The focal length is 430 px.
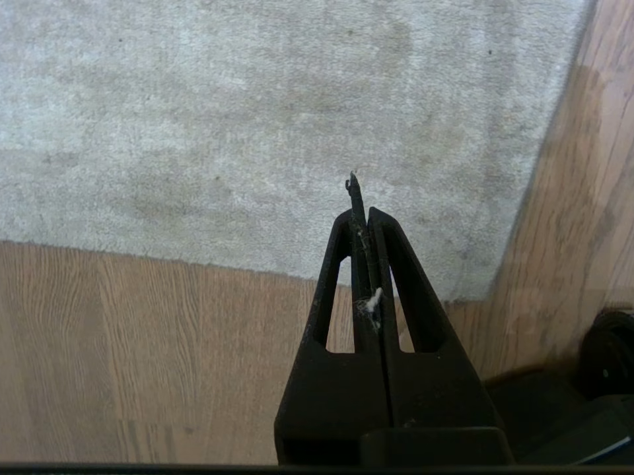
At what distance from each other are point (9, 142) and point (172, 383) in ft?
1.179

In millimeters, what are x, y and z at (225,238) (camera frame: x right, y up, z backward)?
(-105, -1, -503)

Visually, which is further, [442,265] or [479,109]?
[442,265]

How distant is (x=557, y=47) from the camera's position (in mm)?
402

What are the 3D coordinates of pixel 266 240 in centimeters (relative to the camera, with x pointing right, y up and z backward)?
(-5.7, -0.3, -50.0)

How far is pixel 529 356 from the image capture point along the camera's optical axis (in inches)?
21.71

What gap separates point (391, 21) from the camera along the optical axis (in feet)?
1.332

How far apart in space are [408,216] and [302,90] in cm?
17.4

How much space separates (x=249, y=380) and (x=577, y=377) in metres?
0.438

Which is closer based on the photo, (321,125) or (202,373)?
(321,125)

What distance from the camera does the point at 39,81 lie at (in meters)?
0.450

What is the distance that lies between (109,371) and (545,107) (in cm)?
63.2

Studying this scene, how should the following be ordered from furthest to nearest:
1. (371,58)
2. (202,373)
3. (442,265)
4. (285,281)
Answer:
1. (202,373)
2. (285,281)
3. (442,265)
4. (371,58)

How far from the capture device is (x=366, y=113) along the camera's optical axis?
0.439 m

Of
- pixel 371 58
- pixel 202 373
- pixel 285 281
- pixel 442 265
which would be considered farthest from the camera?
pixel 202 373

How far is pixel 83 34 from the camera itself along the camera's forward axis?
429mm

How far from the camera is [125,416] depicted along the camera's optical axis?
2.081 feet

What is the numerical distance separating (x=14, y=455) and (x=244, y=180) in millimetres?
599

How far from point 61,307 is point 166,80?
337mm

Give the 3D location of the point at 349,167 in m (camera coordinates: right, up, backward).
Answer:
(0.036, 0.074, -0.461)

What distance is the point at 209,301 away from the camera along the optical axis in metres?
0.548

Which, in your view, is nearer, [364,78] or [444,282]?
[364,78]

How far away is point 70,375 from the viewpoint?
2.015 feet
